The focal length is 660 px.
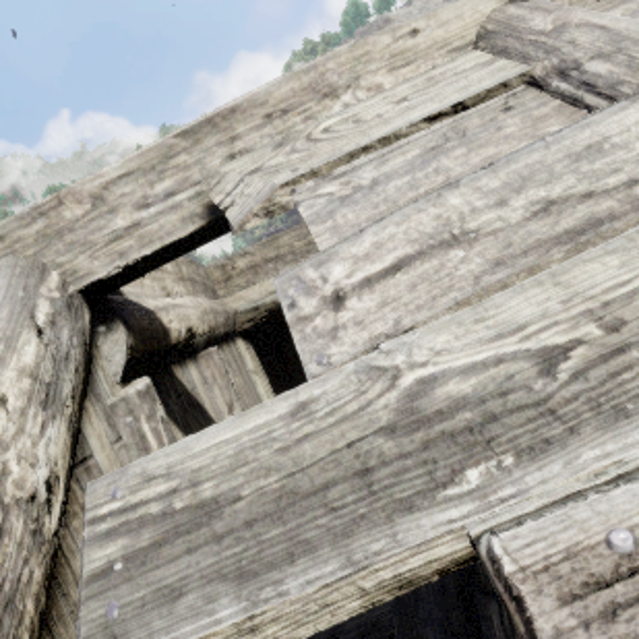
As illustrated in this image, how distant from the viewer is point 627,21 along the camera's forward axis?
232cm

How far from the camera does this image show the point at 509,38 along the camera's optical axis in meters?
2.77

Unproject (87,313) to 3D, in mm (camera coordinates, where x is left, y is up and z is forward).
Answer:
(1077, 7, 3143)

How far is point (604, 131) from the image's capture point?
75.6 inches

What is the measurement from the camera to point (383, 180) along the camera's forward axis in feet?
7.73

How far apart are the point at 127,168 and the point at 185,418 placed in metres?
1.80

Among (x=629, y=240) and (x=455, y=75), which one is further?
(x=455, y=75)

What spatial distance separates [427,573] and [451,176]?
4.62ft

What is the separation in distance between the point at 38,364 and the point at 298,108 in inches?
60.9

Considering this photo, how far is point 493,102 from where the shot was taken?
255 cm

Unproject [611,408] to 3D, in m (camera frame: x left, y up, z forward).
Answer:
(-0.51, -0.16, 1.14)

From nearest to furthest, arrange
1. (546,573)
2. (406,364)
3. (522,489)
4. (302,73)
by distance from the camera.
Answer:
(546,573), (522,489), (406,364), (302,73)

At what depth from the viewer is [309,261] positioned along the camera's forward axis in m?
2.04

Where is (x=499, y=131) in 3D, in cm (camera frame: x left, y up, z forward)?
(-60, 60, 232)

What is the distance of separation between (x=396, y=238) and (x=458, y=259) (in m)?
0.26

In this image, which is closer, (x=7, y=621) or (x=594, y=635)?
(x=594, y=635)

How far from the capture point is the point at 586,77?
7.41 ft

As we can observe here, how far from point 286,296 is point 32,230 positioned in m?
1.69

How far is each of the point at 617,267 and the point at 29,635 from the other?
5.37ft

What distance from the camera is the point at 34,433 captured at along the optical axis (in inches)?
82.7

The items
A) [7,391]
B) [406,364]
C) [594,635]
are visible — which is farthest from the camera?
[7,391]

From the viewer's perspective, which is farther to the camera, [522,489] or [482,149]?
[482,149]

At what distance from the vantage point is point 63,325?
9.10 feet
